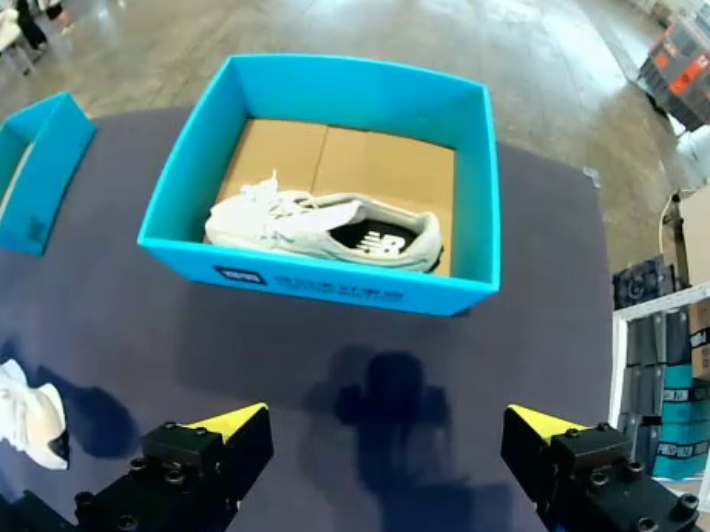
Which is nearer to the camera, would you say: pixel 236,228 or pixel 145,178? Pixel 236,228 is nearer the lens.
How far back is pixel 503,25 relative to pixel 432,392, as seen by the camera, in millimetres? No need to be exact. 1642 mm more distance.
How far from the camera would you say pixel 361,318 is, in millimetres? No need to be exact. Somewhere near 413 mm.
Is the separation between pixel 377,156 and the camera under 620 mm? yes
What's the depth of pixel 272,518 in this frame, in millimetres? No need to be exact. Looks like 323 mm.
